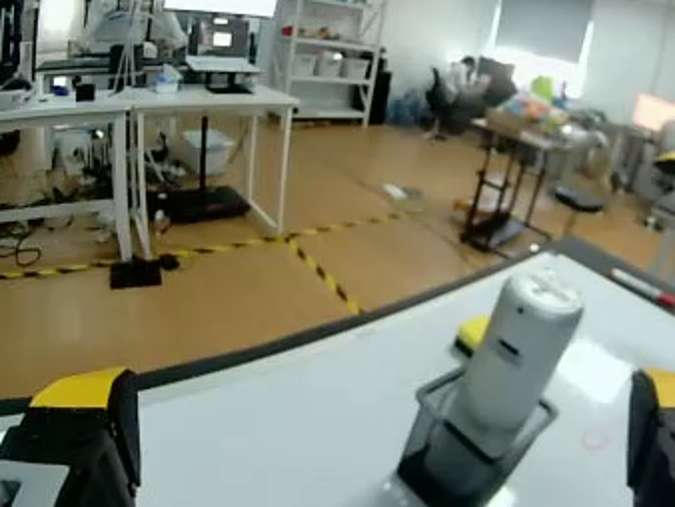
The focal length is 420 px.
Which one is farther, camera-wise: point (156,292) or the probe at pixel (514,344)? Point (156,292)
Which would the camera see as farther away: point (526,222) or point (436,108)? Point (436,108)
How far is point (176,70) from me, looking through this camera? 5.8 feet
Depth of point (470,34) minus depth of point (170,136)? 6.6 feet
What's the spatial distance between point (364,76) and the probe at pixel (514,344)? 16.5 feet
